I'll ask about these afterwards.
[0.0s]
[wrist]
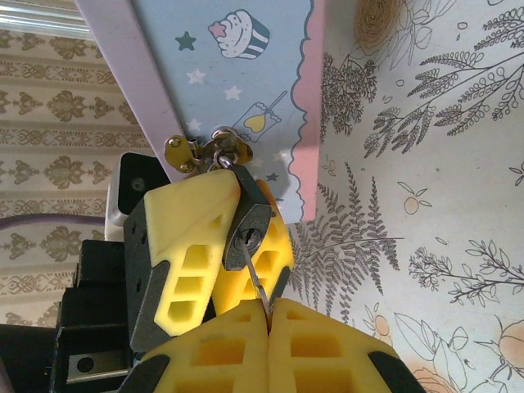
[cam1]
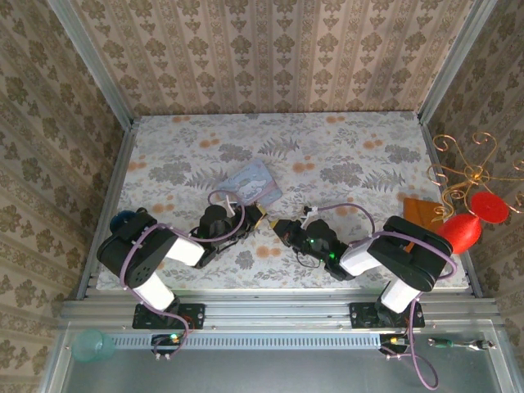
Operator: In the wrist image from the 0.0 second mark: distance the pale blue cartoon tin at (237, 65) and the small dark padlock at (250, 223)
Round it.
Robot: 6 centimeters
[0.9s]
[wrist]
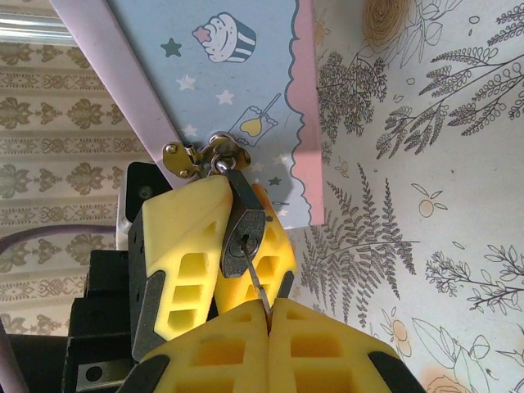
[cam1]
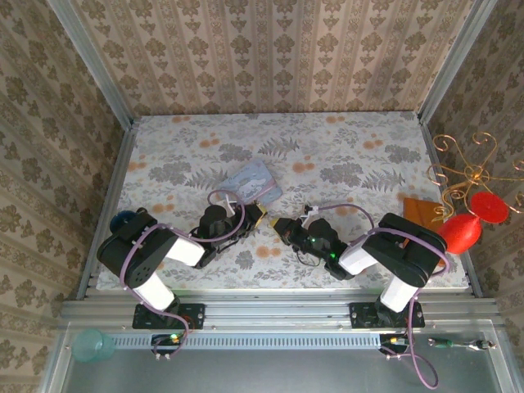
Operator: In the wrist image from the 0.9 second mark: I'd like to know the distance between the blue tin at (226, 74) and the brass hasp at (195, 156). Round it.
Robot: 4 centimeters
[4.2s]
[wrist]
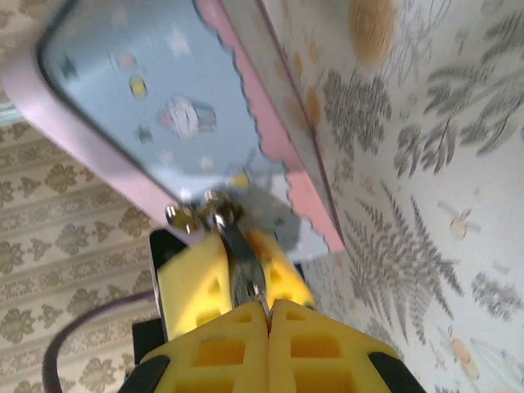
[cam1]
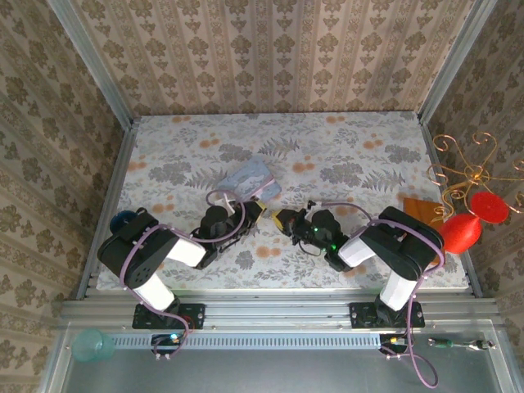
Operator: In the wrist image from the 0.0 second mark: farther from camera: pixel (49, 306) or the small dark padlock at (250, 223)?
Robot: Pixel (49, 306)
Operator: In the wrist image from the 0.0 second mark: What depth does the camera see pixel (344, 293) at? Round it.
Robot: 20 centimeters
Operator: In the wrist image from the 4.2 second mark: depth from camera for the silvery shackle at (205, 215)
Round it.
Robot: 15 centimeters
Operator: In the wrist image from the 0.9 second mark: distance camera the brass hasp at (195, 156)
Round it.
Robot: 14 centimeters
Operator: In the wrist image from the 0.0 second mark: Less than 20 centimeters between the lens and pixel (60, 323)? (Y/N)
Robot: Y
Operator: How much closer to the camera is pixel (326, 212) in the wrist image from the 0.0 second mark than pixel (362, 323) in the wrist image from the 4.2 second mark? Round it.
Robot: 7 centimeters
